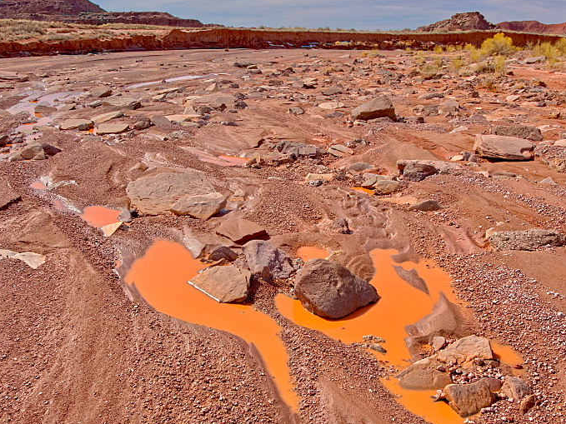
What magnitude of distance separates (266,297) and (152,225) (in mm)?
2402

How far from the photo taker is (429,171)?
8193 mm

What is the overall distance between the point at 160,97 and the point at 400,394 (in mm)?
13281

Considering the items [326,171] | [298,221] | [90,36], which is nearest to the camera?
[298,221]

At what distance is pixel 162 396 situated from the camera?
3322mm

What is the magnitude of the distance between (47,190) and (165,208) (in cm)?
249

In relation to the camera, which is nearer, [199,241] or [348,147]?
[199,241]

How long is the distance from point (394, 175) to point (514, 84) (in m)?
11.8

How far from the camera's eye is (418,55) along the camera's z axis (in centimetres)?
3118

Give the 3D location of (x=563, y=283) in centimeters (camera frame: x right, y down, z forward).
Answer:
(311, 81, 507)

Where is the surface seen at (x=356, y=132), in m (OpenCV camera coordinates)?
(1.83, -1.99, 11.25)

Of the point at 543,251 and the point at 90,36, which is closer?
the point at 543,251

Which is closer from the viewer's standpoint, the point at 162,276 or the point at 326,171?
the point at 162,276

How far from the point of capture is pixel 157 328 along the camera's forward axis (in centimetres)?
417

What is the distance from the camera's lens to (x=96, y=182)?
7675 millimetres

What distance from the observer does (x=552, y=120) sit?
1210cm

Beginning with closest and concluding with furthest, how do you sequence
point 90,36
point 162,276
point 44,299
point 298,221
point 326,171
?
point 44,299
point 162,276
point 298,221
point 326,171
point 90,36

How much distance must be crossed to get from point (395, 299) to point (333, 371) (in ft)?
5.28

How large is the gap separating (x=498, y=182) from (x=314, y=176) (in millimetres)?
3151

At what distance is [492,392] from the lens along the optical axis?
369cm

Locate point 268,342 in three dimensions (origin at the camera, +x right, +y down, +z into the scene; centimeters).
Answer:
(-15, 131, 424)

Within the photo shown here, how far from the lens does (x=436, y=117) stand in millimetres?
12930

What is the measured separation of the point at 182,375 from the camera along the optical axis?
357 centimetres
